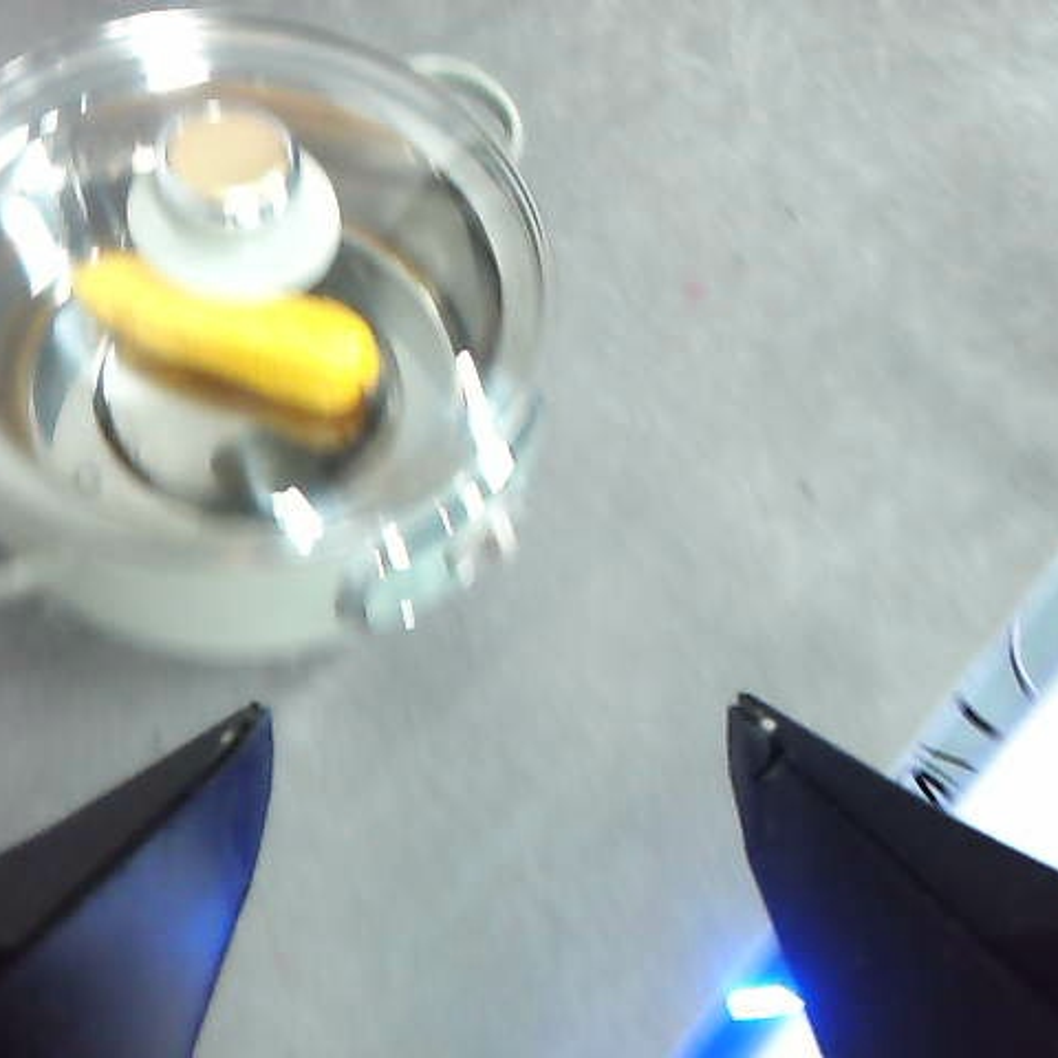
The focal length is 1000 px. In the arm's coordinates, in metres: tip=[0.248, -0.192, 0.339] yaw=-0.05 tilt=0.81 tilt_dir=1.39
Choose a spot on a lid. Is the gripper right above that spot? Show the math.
Lid: at (223, 186)
Spot straight below the gripper: (401, 920)
Error right in the picture ≈ -0.072 m
Error up in the picture ≈ 0.203 m
Picture right, in the arm's axes = (cos(yaw), sin(yaw)) = (cos(-0.05), sin(-0.05)) = (0.999, -0.050)
Picture up, in the arm's axes = (-sin(yaw), cos(yaw)) = (0.050, 0.999)
Move = error right × picture right + error up × picture up = -0.072 × (0.999, -0.050) + 0.203 × (0.050, 0.999) = (-0.062, 0.206) m
Goal = tip + move = (0.248, -0.192) + (-0.062, 0.206) = (0.186, 0.014) m
Length of the move = √((-0.062)² + 0.206²) = 0.215 m
Lined up (within 0.02 m)? 0.215 ≥ 0.02, so no
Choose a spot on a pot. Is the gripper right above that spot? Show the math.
Pot: at (201, 598)
Spot straight below the gripper: (401, 920)
Error right in the picture ≈ -0.081 m
Error up in the picture ≈ 0.101 m
Picture right, in the arm's axes = (cos(yaw), sin(yaw)) = (cos(-0.05), sin(-0.05)) = (0.999, -0.050)
Picture up, in the arm's axes = (-sin(yaw), cos(yaw)) = (0.050, 0.999)
Move = error right × picture right + error up × picture up = -0.081 × (0.999, -0.050) + 0.101 × (0.050, 0.999) = (-0.076, 0.105) m
Goal = tip + move = (0.248, -0.192) + (-0.076, 0.105) = (0.172, -0.087) m
Length of the move = √((-0.076)² + 0.105²) = 0.130 m
Lined up (within 0.02 m)? 0.130 ≥ 0.02, so no
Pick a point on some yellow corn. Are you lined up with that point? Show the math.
Yellow corn: at (239, 344)
Spot straight below the gripper: (401, 920)
Error right in the picture ≈ -0.081 m
Error up in the picture ≈ 0.220 m
Picture right, in the arm's axes = (cos(yaw), sin(yaw)) = (cos(-0.05), sin(-0.05)) = (0.999, -0.050)
Picture up, in the arm's axes = (-sin(yaw), cos(yaw)) = (0.050, 0.999)
Move = error right × picture right + error up × picture up = -0.081 × (0.999, -0.050) + 0.220 × (0.050, 0.999) = (-0.070, 0.224) m
Goal = tip + move = (0.248, -0.192) + (-0.070, 0.224) = (0.178, 0.032) m
Length of the move = √((-0.070)² + 0.224²) = 0.235 m
Lined up (within 0.02 m)? 0.235 ≥ 0.02, so no
